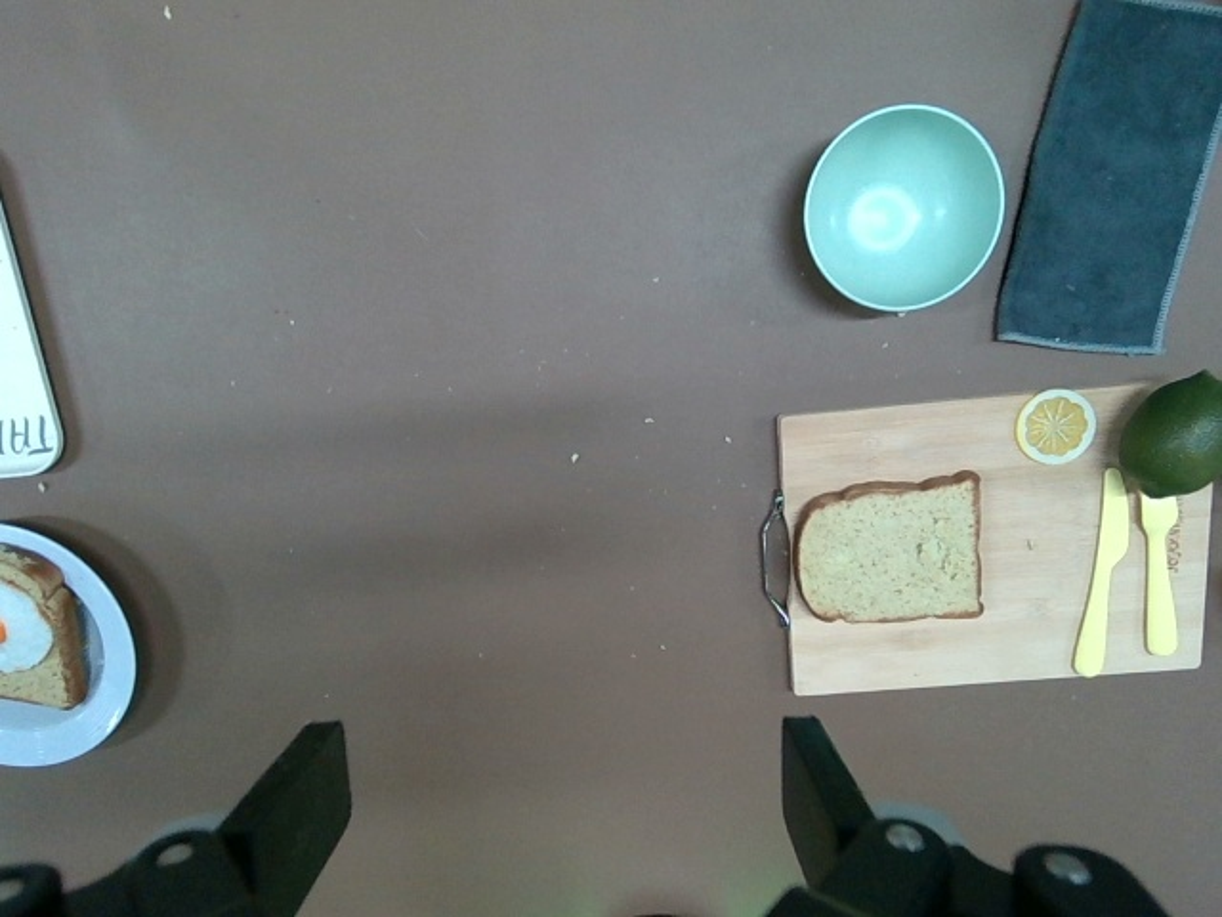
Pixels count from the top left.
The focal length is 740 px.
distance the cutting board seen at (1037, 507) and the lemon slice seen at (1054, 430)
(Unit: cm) It comes to 6.1 cm.
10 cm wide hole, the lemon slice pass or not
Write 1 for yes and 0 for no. 1
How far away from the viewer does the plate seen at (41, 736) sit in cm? Approximately 63.5 cm.
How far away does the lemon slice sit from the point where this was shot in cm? It's about 55.8 cm away.
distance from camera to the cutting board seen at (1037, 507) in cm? 57.3 cm, roughly.
